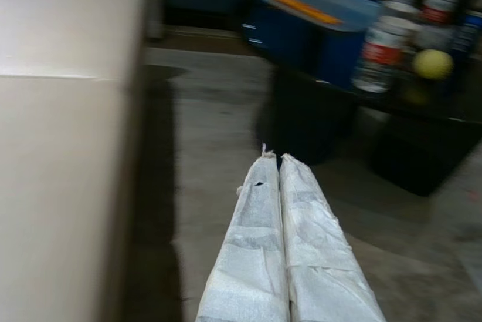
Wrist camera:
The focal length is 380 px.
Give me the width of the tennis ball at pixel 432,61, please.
~8.3 centimetres
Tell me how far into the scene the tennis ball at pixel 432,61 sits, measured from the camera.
~84.1 centimetres
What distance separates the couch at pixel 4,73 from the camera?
~64.5 centimetres
